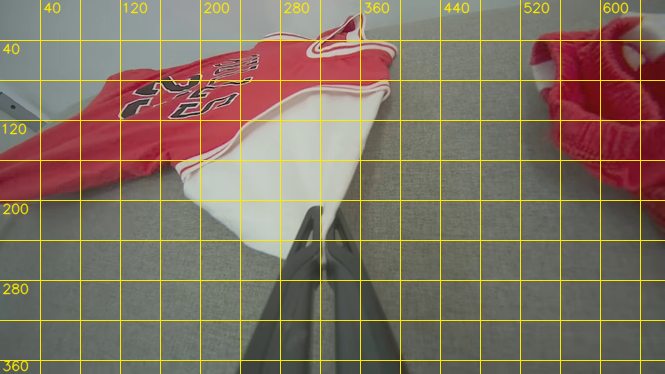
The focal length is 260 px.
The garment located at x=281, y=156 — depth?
Its depth is about 0.149 metres.
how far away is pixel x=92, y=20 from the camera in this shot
0.475 metres or so.
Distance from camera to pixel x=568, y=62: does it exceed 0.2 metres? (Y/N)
N.
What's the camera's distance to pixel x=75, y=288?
Approximately 0.171 metres.
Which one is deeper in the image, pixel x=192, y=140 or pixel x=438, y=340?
Pixel x=192, y=140 is further away.
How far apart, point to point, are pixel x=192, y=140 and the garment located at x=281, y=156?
The distance is about 0.090 metres.
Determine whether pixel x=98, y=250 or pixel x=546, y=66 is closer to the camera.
Pretty sure it's pixel x=546, y=66.
